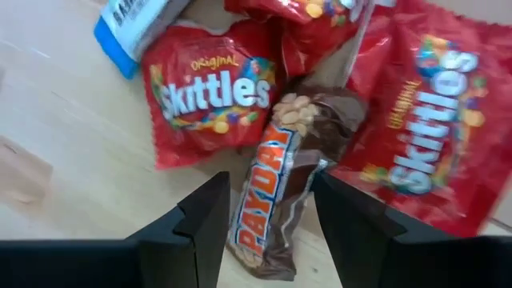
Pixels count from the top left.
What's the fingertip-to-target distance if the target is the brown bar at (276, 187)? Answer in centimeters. 0.5 cm
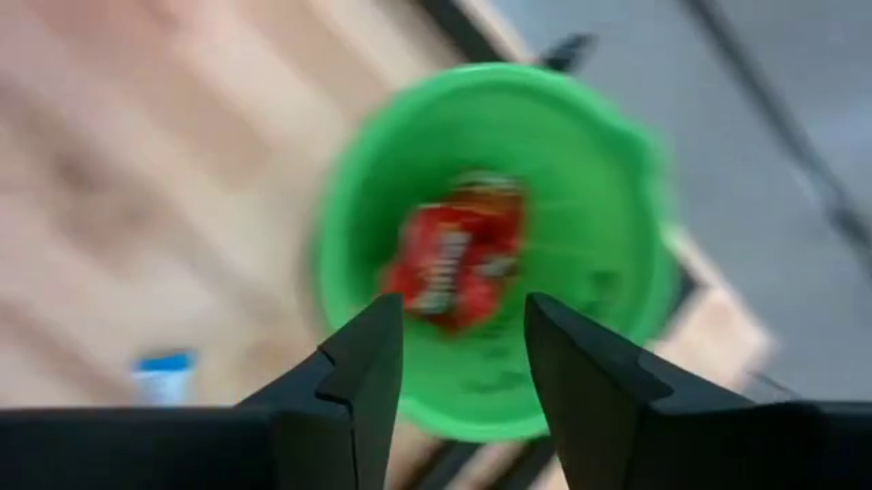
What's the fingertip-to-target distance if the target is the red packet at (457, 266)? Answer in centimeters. 15.7 cm
